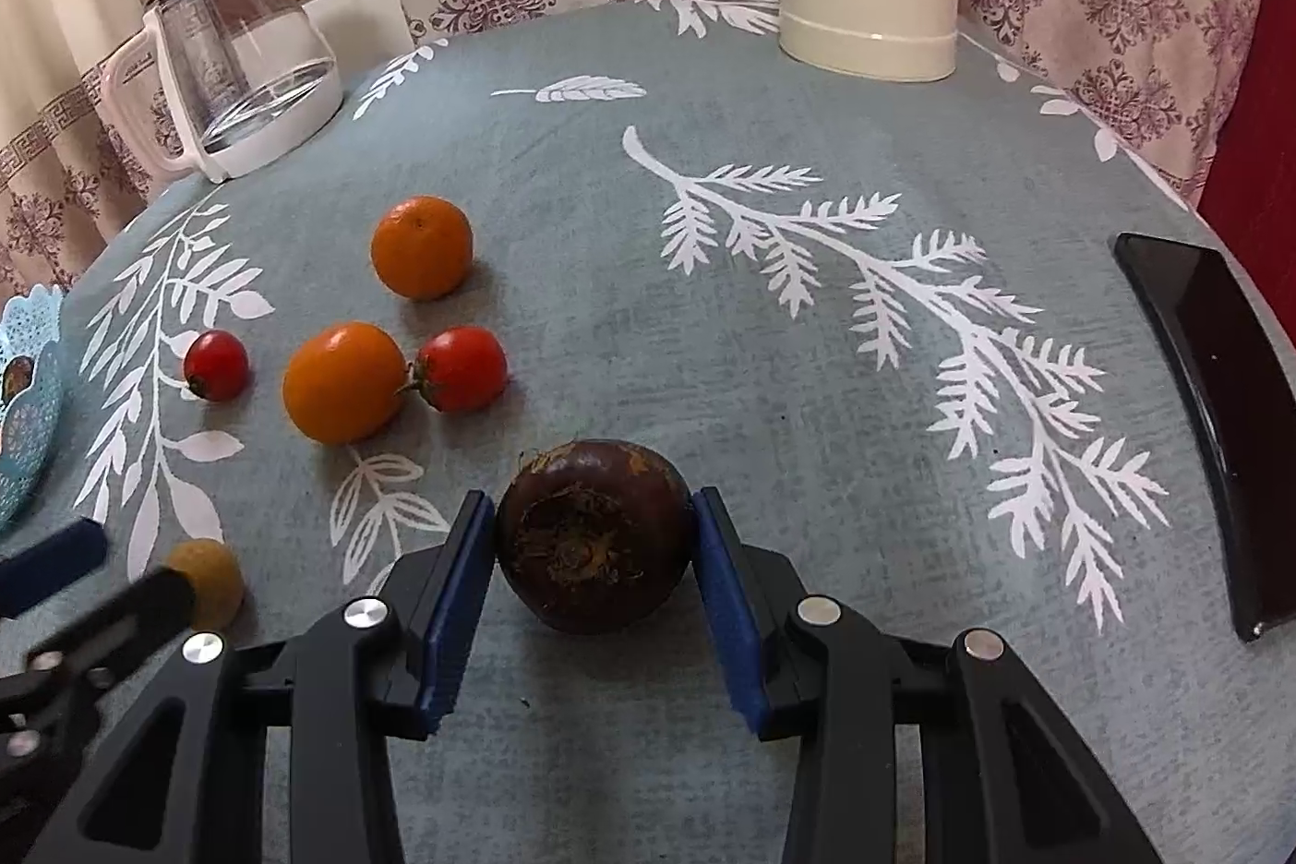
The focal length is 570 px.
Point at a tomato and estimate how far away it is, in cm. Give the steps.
Location: (462, 369)
Edge pixels: (410, 378), (507, 362)
Span in pixels = √((507 - 410)² + (378 - 362)²) = 98 px
True span ≈ 2.9 cm
Depth = focal length × true span / span in pixels = 570 × 2.9 / 98 = 16.9 cm
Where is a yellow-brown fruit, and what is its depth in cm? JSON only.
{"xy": [215, 582], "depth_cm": 12.9}
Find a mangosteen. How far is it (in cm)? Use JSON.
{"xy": [595, 546], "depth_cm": 10.7}
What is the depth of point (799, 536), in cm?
12.5
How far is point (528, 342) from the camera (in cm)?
18.7
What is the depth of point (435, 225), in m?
0.20
